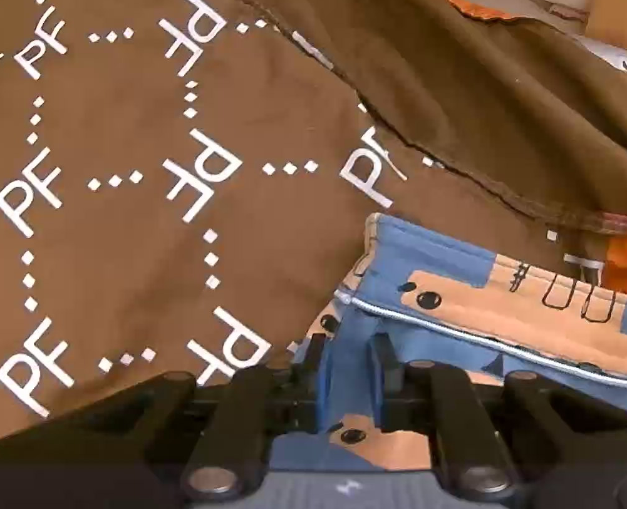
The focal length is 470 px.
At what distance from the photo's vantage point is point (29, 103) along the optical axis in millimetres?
172

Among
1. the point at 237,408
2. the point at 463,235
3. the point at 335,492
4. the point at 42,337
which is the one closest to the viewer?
the point at 335,492

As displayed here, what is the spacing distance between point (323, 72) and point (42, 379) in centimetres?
17.3

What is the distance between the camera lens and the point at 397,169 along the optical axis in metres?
0.187

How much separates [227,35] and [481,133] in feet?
0.407

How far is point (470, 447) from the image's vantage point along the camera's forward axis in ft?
0.216

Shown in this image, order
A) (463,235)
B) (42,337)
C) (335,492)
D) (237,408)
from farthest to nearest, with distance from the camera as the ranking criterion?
(463,235), (42,337), (237,408), (335,492)

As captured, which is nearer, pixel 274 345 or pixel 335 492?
pixel 335 492

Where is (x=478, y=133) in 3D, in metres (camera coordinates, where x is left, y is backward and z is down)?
(-0.074, -0.196, -0.055)

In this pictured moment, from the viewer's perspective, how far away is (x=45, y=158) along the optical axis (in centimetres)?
17.0

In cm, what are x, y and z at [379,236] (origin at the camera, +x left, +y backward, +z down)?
(-2.3, -16.4, -0.6)

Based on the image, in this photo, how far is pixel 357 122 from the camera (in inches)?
7.46

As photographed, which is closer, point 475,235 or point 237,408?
point 237,408

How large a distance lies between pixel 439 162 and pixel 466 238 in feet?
0.119

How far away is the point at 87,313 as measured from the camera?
6.40 inches

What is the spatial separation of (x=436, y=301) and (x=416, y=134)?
0.081m

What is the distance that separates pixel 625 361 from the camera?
0.459 ft

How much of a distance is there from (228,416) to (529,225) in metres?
0.156

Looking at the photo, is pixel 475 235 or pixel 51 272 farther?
pixel 475 235

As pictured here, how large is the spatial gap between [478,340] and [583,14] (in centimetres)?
26.9

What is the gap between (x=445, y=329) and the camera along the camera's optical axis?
15.6 cm

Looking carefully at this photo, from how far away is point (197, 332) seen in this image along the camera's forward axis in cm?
17.5

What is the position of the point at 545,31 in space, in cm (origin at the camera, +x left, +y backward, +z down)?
(-10.8, -18.0, -10.5)
